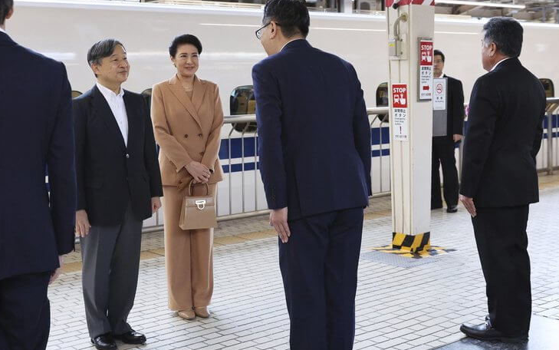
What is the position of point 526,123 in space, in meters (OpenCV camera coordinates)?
(1.46, -0.30, 4.30)

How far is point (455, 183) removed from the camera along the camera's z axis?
29.7 ft

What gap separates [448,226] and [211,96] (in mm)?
4091

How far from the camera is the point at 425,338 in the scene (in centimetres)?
455

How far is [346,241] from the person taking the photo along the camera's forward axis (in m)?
3.48

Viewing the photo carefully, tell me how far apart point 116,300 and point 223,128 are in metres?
3.88

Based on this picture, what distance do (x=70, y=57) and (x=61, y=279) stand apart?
227 centimetres

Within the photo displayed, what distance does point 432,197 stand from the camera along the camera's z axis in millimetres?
9299

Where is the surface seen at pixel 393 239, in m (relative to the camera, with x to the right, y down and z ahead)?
(1.09, 0.62, 6.92)

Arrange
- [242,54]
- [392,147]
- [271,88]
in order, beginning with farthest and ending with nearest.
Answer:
[242,54]
[392,147]
[271,88]

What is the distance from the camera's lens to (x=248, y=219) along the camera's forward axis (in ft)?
29.9

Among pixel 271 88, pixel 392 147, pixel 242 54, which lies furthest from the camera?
pixel 242 54

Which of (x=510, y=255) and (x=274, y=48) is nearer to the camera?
(x=274, y=48)

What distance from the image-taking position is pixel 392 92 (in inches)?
262

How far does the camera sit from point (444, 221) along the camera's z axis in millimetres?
8564

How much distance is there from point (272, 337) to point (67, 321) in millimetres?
1483

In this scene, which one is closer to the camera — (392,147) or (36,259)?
(36,259)

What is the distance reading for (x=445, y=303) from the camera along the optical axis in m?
5.28

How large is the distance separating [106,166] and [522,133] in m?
2.48

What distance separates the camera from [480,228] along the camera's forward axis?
4432 millimetres

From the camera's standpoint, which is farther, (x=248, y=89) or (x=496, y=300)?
(x=248, y=89)

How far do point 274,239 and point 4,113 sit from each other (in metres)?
5.35

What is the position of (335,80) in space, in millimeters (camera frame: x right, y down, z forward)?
(265, -444, 3439)
